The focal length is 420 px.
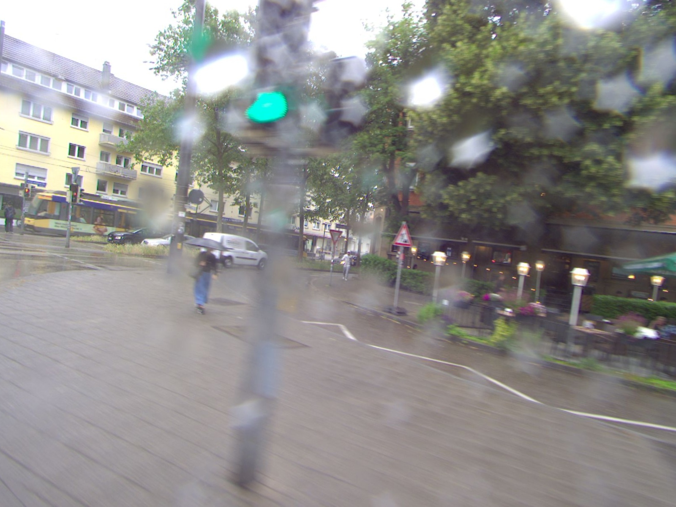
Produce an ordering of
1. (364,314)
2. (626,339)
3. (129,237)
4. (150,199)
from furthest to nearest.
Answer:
(150,199)
(129,237)
(364,314)
(626,339)

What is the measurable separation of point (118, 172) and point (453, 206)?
38426mm

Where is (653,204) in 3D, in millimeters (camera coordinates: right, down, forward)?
(8648, -1274, 11617)

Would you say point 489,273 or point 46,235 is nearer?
point 489,273

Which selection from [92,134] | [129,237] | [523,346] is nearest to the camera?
[523,346]

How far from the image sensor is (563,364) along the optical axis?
30.9 ft

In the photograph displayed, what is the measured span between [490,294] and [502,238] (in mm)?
8199

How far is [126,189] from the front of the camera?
44.0m

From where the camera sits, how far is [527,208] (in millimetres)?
16899

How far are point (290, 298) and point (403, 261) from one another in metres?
17.2

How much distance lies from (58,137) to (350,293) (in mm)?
35185

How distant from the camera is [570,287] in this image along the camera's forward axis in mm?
21227

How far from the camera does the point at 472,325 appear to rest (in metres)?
13.2

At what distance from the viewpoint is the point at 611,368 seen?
930cm

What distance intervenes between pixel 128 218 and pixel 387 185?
24050 mm

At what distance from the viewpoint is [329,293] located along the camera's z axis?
18.5 meters

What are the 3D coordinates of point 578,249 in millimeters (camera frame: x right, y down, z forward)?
(10831, -171, 18976)

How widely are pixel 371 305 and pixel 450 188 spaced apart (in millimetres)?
5152

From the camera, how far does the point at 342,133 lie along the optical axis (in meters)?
2.49

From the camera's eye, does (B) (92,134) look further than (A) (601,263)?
Yes

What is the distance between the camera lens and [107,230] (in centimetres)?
3266

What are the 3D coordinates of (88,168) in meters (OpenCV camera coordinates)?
(-24.59, -8.06, 40.91)

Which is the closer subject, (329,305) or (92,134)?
(329,305)
